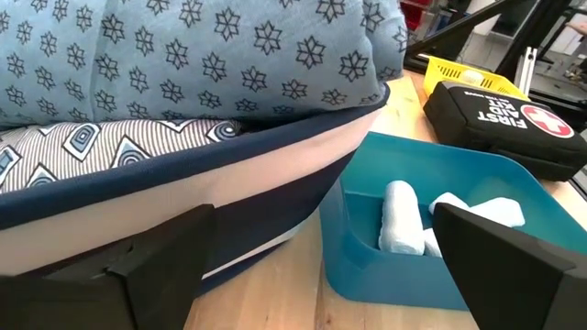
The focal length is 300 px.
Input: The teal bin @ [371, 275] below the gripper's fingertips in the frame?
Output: Yes.
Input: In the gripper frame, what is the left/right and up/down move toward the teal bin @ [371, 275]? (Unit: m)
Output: Go 0.036 m right and 0.068 m down.
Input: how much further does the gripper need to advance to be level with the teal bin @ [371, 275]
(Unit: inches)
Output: 2.0 in more.
